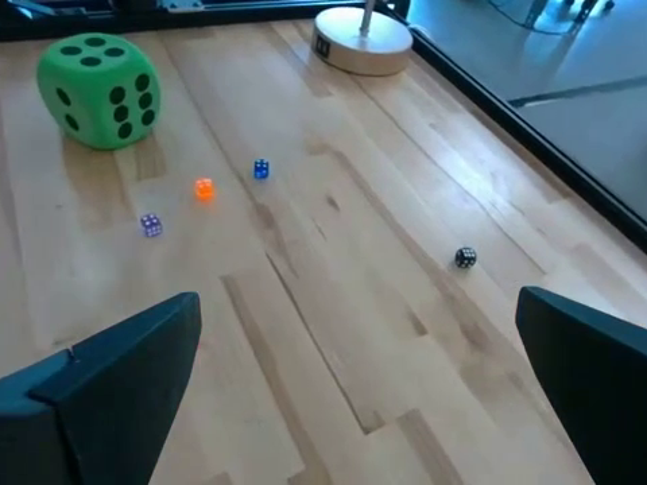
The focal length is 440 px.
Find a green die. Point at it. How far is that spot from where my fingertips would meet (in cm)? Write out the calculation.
Where the fingertips would meet: pixel (370, 315), depth: about 10.9 cm
Green die: pixel (99, 89), depth: about 37.4 cm
Forward = object depth - fingertip depth = 37.4 - 10.9 = 26.5 cm
Right of the fingertips: about -20.7 cm
Down from the fingertips: about -14.8 cm
Distance = sqrt(forward^2 + right^2 + down^2) = sqrt(26.5^2 + (-20.7)^2 + (-14.8)^2) = 36.7 cm
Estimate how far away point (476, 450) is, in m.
0.293
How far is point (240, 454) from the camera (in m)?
0.270
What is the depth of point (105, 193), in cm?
38.8
